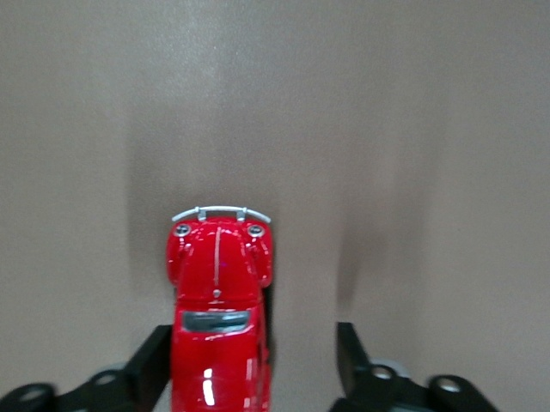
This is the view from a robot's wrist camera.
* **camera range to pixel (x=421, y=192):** 6 inches.
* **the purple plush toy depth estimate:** Not in this picture.
